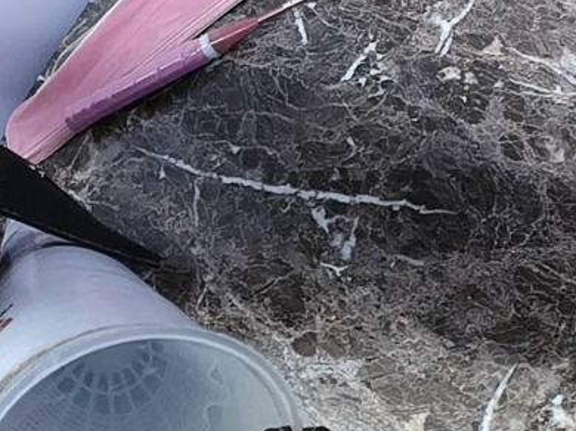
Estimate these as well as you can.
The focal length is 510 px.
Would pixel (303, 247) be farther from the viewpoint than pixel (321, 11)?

no

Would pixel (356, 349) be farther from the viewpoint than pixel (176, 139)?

no

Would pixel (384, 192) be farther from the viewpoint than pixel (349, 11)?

no

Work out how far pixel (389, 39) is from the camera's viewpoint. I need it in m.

0.351 m

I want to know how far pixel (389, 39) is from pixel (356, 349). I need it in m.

0.219 m

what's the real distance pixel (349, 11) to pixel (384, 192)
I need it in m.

0.160 m

